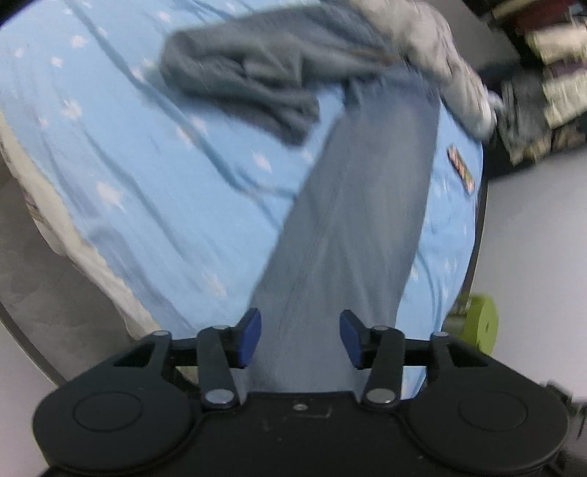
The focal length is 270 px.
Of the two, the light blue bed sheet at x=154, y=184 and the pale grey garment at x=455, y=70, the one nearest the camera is the light blue bed sheet.
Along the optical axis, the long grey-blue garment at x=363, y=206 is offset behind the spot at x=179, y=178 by 11.8 centimetres.
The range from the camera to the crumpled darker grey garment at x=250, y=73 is 31.2 centimetres.
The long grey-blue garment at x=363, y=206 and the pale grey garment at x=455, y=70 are 74.2 centimetres apart.
